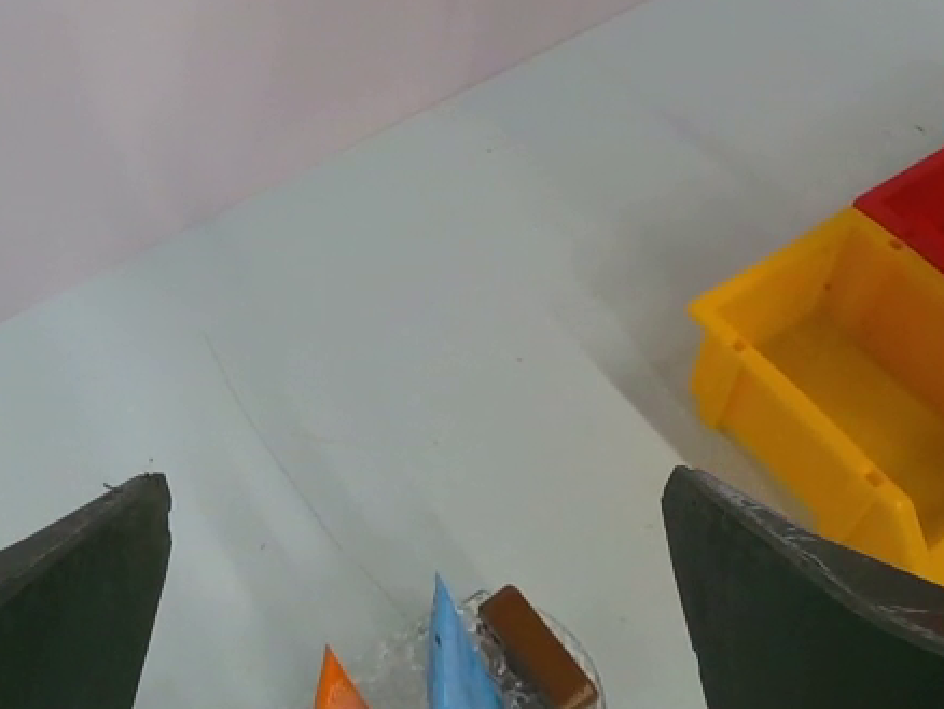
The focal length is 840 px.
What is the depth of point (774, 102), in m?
0.62
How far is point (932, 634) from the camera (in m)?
0.08
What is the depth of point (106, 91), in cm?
49.8
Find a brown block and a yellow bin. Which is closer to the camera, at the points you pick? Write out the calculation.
Brown block: at (533, 647), depth: about 34.4 cm
Yellow bin: at (929, 432), depth: about 46.3 cm
Depths: 34.4 < 46.3
Closer to the camera: brown block
